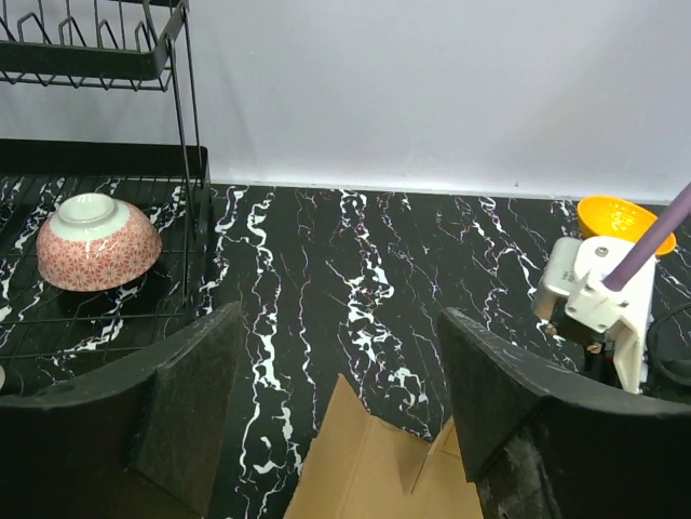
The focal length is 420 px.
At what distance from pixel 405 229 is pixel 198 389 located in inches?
19.21

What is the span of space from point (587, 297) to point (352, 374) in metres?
0.260

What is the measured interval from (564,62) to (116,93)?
590 millimetres

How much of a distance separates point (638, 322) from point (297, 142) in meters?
0.509

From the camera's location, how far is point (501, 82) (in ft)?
1.883

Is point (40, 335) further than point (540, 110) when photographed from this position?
No

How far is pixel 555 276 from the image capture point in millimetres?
200

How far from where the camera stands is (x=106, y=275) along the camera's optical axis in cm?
39.8

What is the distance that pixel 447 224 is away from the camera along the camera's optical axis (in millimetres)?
599

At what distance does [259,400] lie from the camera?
1.218ft

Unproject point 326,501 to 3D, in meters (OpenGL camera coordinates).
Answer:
(-0.016, -0.180, -0.317)

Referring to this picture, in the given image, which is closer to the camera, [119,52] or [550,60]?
[119,52]

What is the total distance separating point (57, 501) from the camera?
62mm

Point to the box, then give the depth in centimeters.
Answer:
[367, 476], 33.5 centimeters

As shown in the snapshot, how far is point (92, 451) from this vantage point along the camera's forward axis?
0.216 ft

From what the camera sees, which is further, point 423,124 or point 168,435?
point 423,124

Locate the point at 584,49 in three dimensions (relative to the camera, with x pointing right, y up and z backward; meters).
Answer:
(0.316, 0.285, -0.555)

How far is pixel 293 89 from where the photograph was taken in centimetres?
55.0
